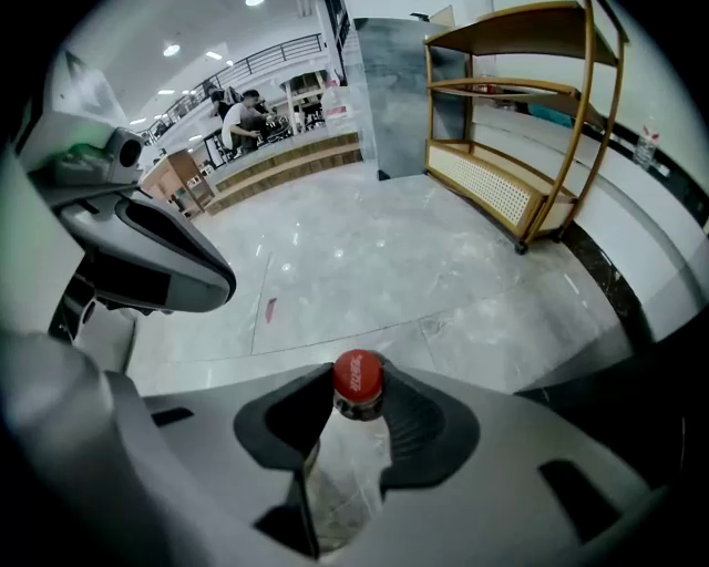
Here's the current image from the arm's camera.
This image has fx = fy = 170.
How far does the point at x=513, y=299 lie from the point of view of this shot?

32.5 cm

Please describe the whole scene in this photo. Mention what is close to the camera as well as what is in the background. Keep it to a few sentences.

A wide, round-edged view shows a gripper with black fingers holding a bottle by its cap, above a shiny tiled floor. A wheeled shelf stands by the wall on the right, and part of a grey and black machine is on the left. In the background, people are near a raised area with wooden steps, with a railing and ceiling lights above.

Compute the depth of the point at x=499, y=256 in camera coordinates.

40.8 cm

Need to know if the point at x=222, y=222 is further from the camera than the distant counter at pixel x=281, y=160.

no

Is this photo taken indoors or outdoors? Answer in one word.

Indoors

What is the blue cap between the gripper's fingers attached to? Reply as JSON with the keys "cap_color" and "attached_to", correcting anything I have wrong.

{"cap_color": "red, not blue", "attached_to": "a bottle"}

